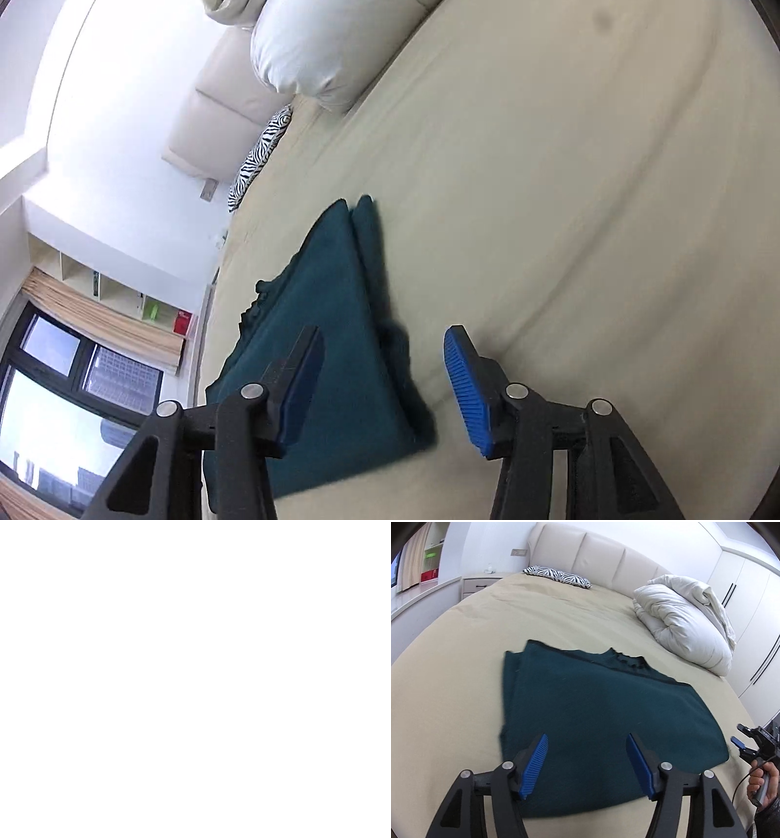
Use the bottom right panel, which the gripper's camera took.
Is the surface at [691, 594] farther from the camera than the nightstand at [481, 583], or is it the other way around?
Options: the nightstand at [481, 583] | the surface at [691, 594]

the nightstand at [481, 583]

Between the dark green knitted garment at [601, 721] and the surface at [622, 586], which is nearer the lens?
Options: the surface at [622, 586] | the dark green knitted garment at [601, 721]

the dark green knitted garment at [601, 721]

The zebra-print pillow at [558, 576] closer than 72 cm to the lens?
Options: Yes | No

No

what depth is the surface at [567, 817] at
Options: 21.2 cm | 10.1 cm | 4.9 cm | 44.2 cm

10.1 cm

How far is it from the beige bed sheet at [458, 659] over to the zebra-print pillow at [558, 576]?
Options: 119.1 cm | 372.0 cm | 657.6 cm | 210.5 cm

119.1 cm

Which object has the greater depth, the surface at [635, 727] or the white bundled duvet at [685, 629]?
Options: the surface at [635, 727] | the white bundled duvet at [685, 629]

the white bundled duvet at [685, 629]

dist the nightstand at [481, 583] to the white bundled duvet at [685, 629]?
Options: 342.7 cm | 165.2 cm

165.2 cm

